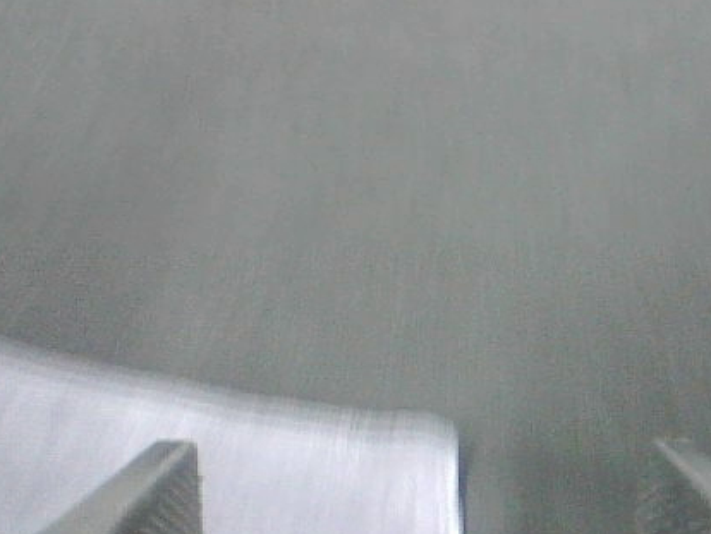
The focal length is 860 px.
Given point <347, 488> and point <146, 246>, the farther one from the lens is point <146, 246>.
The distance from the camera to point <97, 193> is 46.7 cm.
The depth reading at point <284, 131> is 48.4 cm.
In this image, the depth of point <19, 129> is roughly 49.5 cm.
